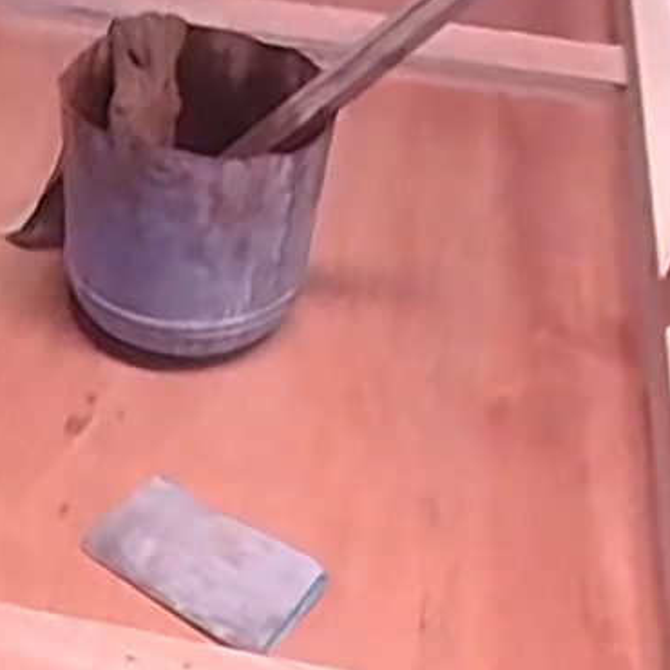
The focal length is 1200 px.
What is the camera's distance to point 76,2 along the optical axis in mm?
1009

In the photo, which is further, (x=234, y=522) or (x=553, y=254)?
(x=553, y=254)

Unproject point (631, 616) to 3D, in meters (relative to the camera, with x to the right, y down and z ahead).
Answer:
(0.151, 0.145, 0.627)

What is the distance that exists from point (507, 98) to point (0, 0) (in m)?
0.430

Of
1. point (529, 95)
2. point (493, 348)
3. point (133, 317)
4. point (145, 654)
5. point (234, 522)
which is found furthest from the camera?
point (529, 95)

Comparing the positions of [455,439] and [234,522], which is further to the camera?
[455,439]

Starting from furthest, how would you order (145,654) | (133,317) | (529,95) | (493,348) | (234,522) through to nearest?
(529,95), (493,348), (133,317), (234,522), (145,654)

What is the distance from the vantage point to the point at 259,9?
1015 mm

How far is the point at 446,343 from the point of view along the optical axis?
0.780 m

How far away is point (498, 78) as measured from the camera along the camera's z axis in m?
0.992

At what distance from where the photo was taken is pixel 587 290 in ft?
2.670

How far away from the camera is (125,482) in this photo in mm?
644

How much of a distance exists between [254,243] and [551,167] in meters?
0.329

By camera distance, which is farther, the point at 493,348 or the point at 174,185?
the point at 493,348

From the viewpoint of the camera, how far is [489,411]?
28.56 inches

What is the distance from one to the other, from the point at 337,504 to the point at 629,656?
166 mm

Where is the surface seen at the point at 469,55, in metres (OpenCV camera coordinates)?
(0.105, -0.222, 1.021)

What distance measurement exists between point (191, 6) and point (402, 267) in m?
0.326

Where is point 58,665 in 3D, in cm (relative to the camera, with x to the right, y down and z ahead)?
(-12.7, 15.3, 53.2)

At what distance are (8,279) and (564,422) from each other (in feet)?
1.169

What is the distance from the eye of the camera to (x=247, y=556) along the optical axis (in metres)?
0.611

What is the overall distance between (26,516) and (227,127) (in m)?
0.281

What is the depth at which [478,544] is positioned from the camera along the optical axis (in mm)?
653
